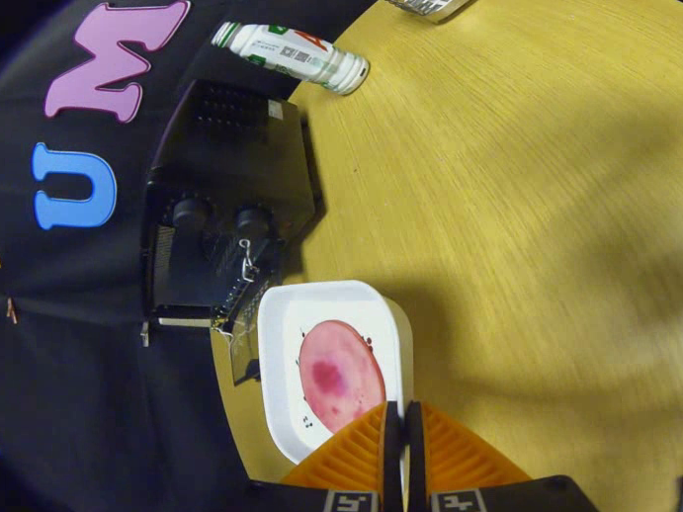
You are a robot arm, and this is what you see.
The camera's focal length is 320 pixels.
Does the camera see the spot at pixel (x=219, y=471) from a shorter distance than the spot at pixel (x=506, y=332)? No.
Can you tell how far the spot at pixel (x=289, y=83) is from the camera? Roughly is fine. About 643 mm.
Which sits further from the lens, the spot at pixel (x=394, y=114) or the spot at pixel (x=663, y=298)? The spot at pixel (x=394, y=114).
